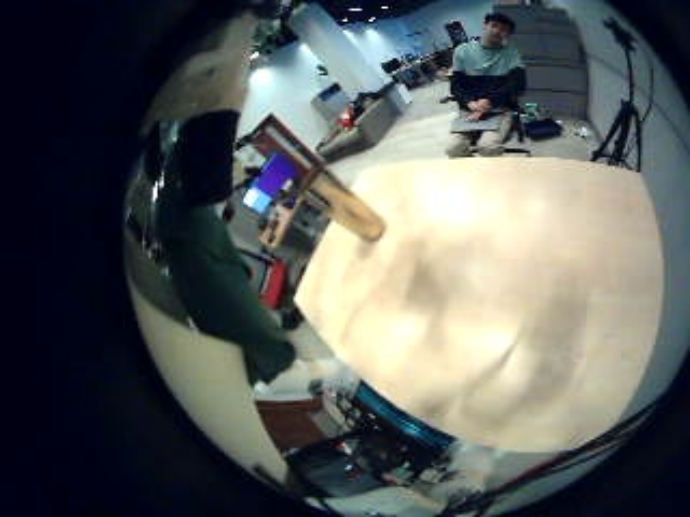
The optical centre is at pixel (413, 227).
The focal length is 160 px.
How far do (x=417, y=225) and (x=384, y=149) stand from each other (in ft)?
8.127

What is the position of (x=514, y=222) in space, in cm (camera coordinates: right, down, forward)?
(25.2, -1.2, 36.8)

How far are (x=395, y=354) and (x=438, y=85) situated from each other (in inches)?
209.85

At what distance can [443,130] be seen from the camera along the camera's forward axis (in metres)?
2.070

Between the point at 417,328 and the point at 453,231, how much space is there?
0.267 meters

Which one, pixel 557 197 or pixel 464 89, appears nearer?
pixel 557 197

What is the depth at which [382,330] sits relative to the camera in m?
0.381

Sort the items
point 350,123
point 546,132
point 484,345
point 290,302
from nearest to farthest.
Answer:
1. point 484,345
2. point 546,132
3. point 290,302
4. point 350,123

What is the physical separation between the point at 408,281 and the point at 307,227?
8.138 feet

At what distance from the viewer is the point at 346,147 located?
311.9 centimetres

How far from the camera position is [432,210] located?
0.509m

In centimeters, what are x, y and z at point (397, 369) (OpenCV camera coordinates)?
(-4.0, 34.4, 31.0)

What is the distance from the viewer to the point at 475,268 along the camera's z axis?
36.2 cm

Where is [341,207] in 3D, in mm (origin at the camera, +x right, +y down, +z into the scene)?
(-198, -54, 418)

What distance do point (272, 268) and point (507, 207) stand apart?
217.3 centimetres

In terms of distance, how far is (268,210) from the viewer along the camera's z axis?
157.1 cm

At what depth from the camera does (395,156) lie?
225.4 centimetres

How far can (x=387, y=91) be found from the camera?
2.733m

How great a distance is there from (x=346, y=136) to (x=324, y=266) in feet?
10.449

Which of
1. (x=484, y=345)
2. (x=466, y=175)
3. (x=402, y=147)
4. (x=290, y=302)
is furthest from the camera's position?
(x=402, y=147)

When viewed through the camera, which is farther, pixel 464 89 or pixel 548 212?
pixel 464 89

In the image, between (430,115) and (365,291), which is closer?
(365,291)

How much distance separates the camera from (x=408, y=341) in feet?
1.113
